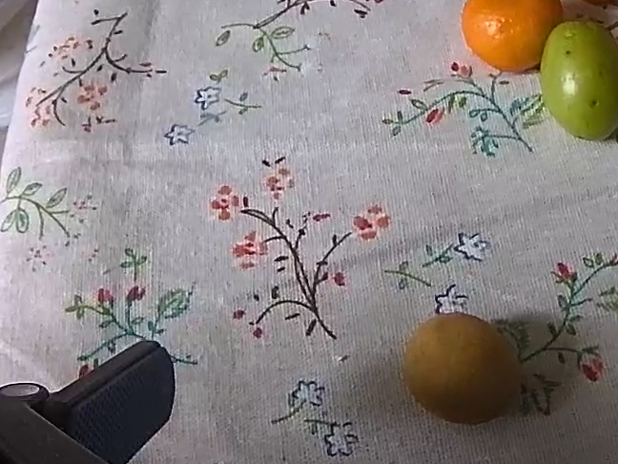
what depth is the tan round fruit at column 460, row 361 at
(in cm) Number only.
16.5
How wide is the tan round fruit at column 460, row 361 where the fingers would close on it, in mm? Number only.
29
